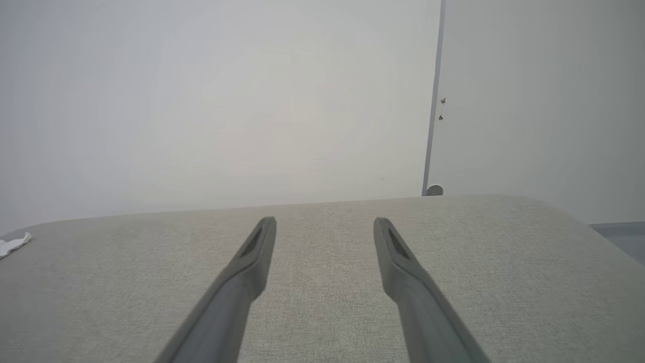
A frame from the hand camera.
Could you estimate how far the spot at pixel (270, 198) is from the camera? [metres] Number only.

0.649

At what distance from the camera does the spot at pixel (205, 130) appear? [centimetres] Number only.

58.7

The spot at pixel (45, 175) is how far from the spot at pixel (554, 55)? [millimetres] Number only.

1302

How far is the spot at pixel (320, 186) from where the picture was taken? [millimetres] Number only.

636

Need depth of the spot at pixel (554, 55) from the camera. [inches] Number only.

21.7

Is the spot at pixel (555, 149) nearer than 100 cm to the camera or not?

yes

